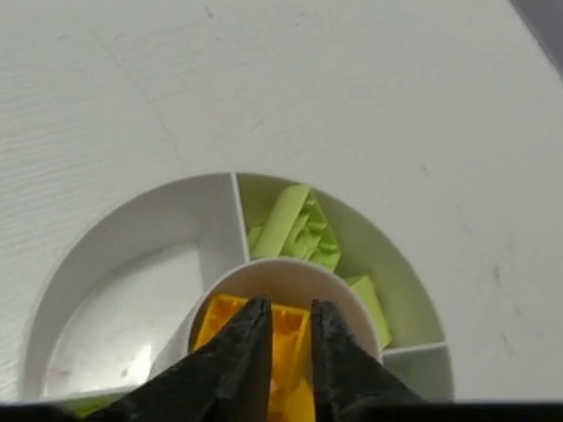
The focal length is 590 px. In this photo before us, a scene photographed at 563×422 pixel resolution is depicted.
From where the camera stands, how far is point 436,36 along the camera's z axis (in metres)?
0.431

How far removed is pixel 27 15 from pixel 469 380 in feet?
1.029

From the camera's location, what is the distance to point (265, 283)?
0.608ft

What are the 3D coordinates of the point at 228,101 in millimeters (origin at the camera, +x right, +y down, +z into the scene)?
(-30, -63, 347)

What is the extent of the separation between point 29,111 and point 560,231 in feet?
1.099

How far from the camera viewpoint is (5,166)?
28.9 cm

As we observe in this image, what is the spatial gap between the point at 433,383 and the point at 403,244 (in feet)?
0.445

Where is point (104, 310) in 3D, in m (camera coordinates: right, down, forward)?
(-0.081, 0.046, 0.270)

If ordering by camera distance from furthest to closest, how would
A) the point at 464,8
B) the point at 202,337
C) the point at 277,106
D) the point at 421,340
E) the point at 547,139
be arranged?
the point at 464,8, the point at 547,139, the point at 277,106, the point at 421,340, the point at 202,337

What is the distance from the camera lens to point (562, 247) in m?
0.385

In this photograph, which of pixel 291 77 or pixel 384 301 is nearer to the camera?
pixel 384 301

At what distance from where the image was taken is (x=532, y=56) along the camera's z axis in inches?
18.13

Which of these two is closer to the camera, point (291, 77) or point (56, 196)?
point (56, 196)

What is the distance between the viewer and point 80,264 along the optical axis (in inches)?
7.97

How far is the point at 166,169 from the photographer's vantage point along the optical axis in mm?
316

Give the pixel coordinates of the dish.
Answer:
(114, 273)

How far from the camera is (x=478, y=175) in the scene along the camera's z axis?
387mm

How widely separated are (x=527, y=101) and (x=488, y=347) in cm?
20.2
